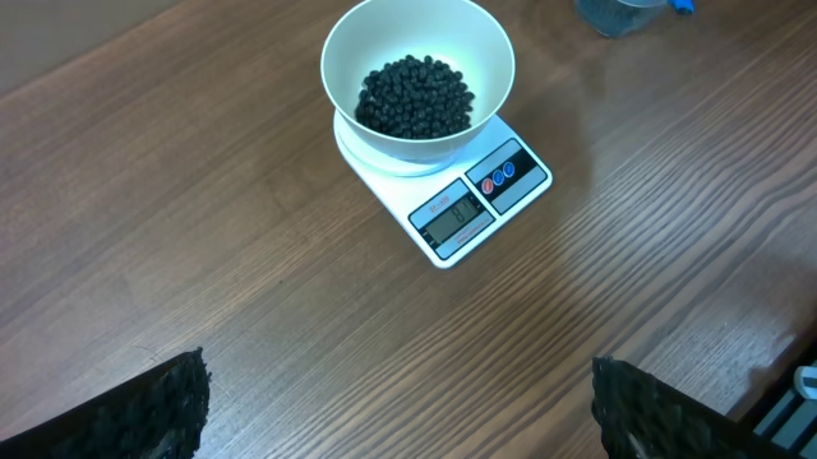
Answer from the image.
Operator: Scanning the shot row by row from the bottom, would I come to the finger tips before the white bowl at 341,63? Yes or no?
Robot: Yes.
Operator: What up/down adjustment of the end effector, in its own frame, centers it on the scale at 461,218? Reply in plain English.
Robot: Go 9.1 cm down.
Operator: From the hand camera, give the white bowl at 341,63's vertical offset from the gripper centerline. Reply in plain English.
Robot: The white bowl at 341,63 is 4.4 cm up.
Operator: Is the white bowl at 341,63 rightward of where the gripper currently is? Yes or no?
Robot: No.
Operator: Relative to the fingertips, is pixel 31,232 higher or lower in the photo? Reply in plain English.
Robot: In the photo, pixel 31,232 appears higher than the fingertips.
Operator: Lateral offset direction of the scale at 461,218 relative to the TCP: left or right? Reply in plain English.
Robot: Right, that's it.
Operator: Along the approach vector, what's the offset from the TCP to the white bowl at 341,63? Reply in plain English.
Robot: That'd be 33.8 cm.
